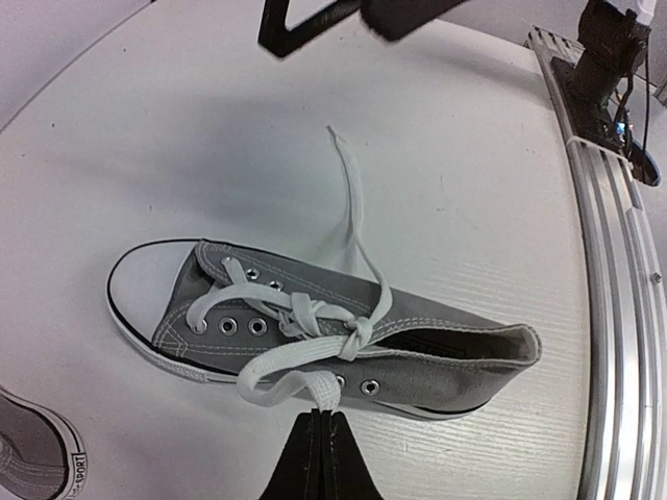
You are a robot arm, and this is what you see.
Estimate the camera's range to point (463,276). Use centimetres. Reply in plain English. Point (463,276) sits 25 centimetres from the camera.
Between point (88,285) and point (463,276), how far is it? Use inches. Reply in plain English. Point (463,276) and point (88,285) are 11 inches apart.
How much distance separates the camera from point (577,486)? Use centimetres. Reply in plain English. The camera is separated from point (577,486) by 16 centimetres.
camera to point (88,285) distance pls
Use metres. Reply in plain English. From where the picture was taken, point (88,285) is about 0.23 metres away.
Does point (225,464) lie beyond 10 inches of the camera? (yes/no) No
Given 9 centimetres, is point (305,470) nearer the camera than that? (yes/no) Yes
